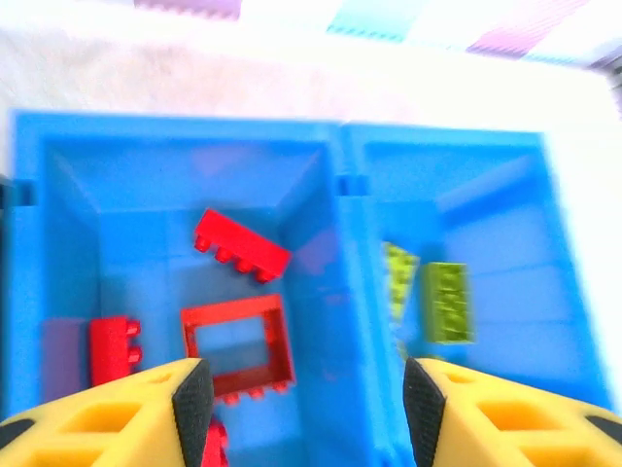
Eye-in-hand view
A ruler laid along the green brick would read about 6.4 cm.
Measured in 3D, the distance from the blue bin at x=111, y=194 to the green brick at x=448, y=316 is 26.0 cm.
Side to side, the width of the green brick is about 3.6 cm.
